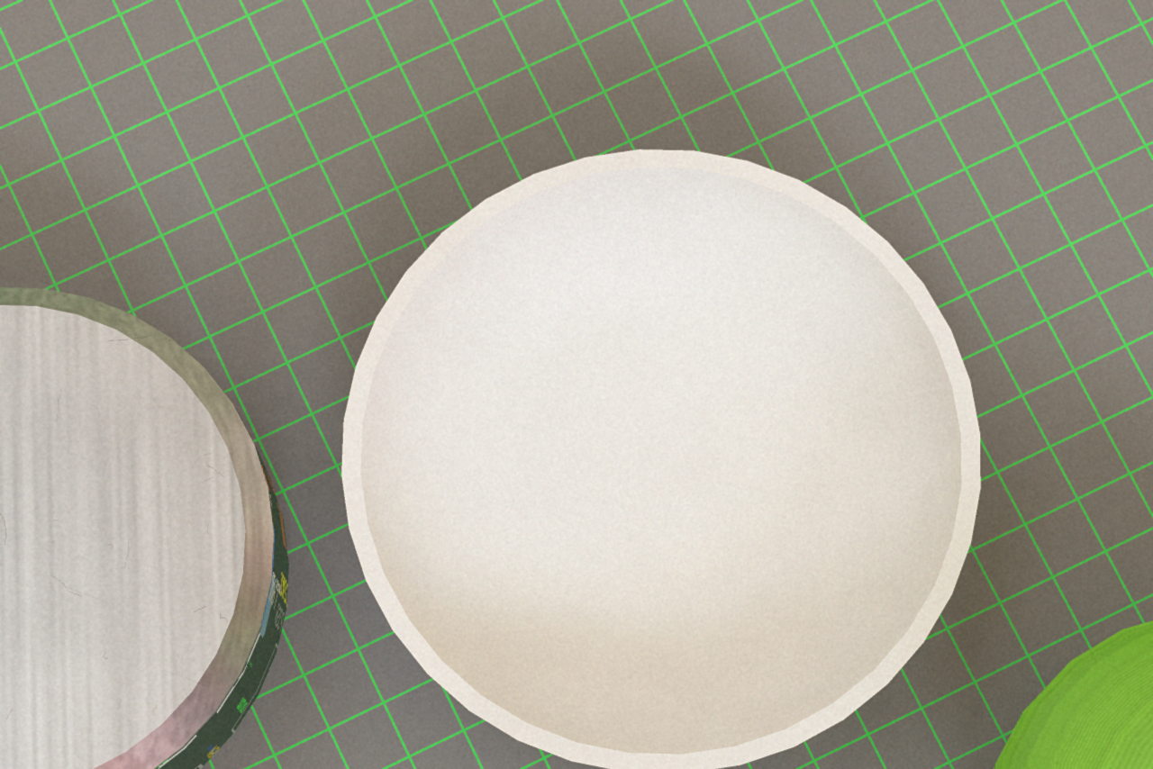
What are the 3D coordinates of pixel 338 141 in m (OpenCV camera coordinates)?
(-0.041, -0.042, 0.554)

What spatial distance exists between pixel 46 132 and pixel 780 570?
146 mm

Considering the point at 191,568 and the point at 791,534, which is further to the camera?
the point at 791,534

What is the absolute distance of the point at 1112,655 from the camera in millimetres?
485

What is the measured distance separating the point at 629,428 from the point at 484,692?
2.20 inches

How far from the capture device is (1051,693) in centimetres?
48.9

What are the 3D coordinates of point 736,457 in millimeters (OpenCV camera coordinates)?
(27, 12, 537)

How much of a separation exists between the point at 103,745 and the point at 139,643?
16 millimetres

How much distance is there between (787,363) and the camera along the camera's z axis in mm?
539

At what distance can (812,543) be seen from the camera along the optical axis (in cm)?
53.3

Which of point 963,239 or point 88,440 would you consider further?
point 963,239

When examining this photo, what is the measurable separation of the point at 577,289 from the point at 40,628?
0.107 metres

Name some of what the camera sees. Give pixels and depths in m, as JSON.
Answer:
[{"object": "bowl", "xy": [661, 461], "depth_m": 0.537}]

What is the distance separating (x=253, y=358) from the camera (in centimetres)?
54.5

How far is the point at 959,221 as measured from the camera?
55.1 centimetres

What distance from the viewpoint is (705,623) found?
1.740 ft

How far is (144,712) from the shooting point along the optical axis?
1.627 ft
